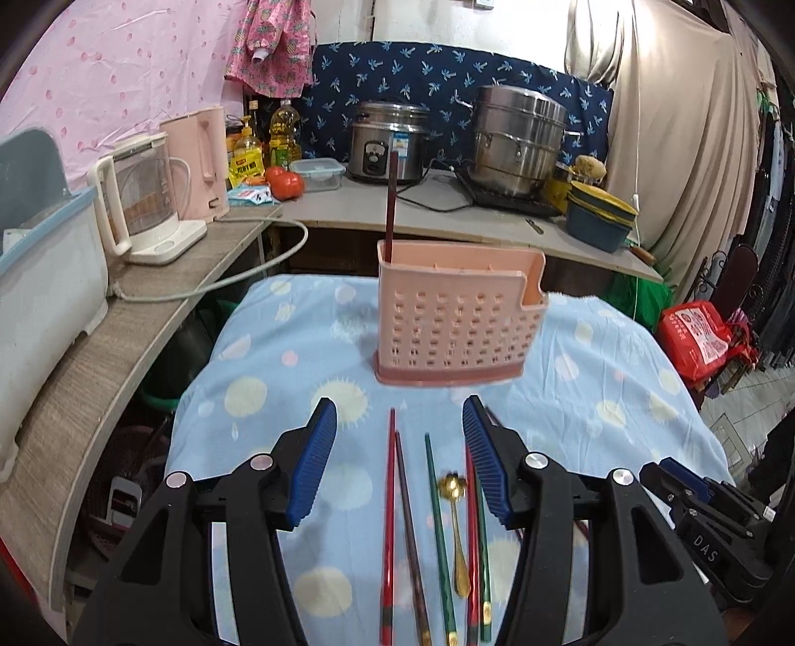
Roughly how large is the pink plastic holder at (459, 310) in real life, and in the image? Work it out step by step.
True size: about 16.0 cm
Edges: (460, 385), (463, 243)
Size in pixels = sqrt((463 - 460)^2 + (385 - 243)^2) = 142 px
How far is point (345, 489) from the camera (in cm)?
24.1
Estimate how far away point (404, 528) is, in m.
0.217
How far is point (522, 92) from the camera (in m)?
0.579
